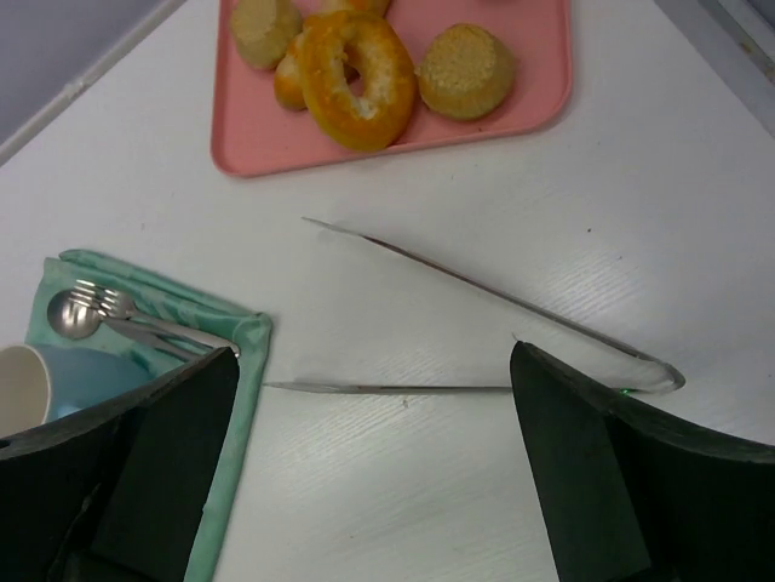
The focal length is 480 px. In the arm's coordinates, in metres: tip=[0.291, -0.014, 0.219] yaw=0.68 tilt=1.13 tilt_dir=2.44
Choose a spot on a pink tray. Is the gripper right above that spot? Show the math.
Pink tray: pixel (259, 138)
Where the gripper would land: (489, 379)
Gap right in the image: about -0.188 m
Gap up in the image: about 0.213 m
Image right, in the arm's axes = (cos(yaw), sin(yaw)) = (cos(0.68), sin(0.68)) = (0.778, 0.629)
Image up, in the arm's axes = (-sin(yaw), cos(yaw)) = (-0.629, 0.778)
Move = gap right * image right + gap up * image up = -0.188 * (0.778, 0.629) + 0.213 * (-0.629, 0.778) = (-0.280, 0.047) m
New position = tip + move = (0.291, -0.014) + (-0.280, 0.047) = (0.011, 0.033) m
Distance to move = sqrt((-0.280)^2 + 0.047^2) = 0.284 m
Lined up (within 0.02 m)? 0.284 >= 0.02, so no
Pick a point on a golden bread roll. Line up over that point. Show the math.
Golden bread roll: pixel (466, 72)
Where the gripper would land: (489, 379)
Gap right in the image: about 0.006 m, ignoring height (the point only appears left of the landing spot because of the viewpoint)
Gap up in the image: about 0.200 m
Image right, in the arm's axes = (cos(yaw), sin(yaw)) = (cos(0.68), sin(0.68)) = (0.778, 0.629)
Image up, in the arm's axes = (-sin(yaw), cos(yaw)) = (-0.629, 0.778)
Move = gap right * image right + gap up * image up = 0.006 * (0.778, 0.629) + 0.200 * (-0.629, 0.778) = (-0.121, 0.159) m
New position = tip + move = (0.291, -0.014) + (-0.121, 0.159) = (0.170, 0.145) m
Distance to move = sqrt((-0.121)^2 + 0.159^2) = 0.200 m
Lined up already (within 0.02 m)? 0.200 >= 0.02, so no
